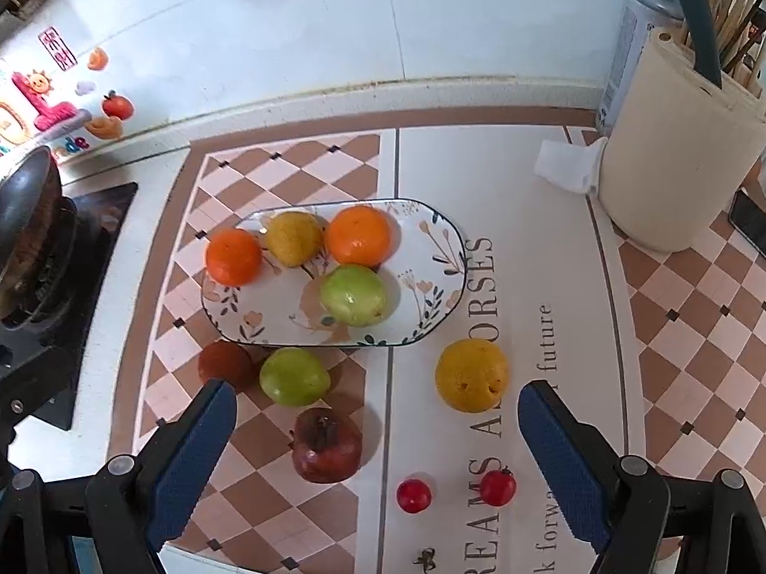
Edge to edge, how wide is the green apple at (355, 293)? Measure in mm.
54

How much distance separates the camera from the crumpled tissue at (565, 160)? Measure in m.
0.415

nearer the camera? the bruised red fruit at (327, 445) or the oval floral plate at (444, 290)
bruised red fruit

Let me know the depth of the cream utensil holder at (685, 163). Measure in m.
0.253

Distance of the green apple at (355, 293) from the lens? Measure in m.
0.336

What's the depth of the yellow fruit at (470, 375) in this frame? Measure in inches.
11.4

